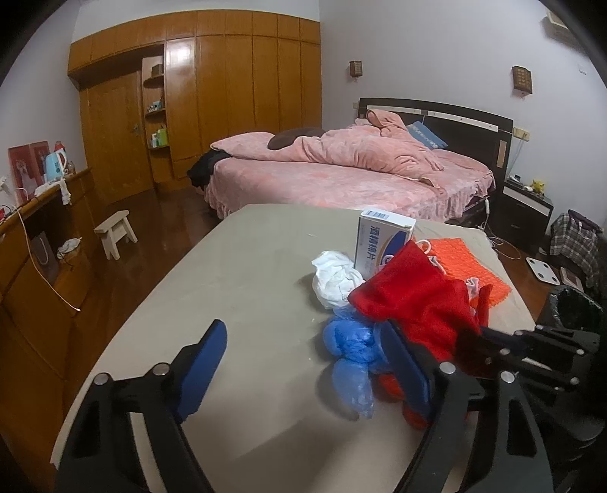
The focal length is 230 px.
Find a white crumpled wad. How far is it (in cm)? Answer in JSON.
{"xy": [334, 277], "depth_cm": 25.8}
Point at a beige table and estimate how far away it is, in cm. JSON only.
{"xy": [243, 273], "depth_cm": 32.5}
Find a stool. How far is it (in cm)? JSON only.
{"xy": [116, 231], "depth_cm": 127.6}
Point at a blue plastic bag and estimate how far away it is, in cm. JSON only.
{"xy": [351, 341], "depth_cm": 18.2}
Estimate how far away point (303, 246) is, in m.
0.380
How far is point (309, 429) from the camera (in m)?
0.150
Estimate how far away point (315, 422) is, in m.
0.155
